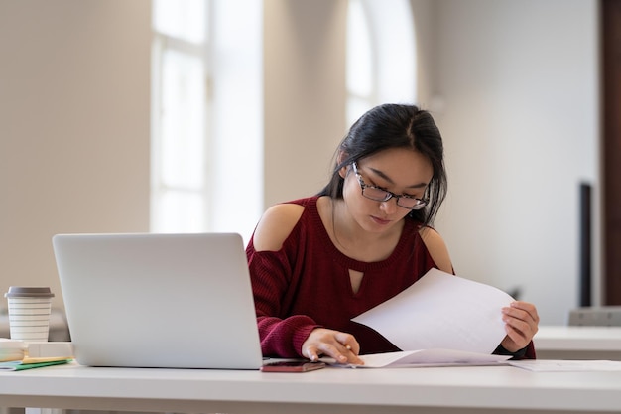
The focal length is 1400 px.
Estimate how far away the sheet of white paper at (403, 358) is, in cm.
262.5
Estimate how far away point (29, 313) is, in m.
2.768
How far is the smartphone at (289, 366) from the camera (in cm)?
251.1
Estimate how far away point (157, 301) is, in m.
2.539
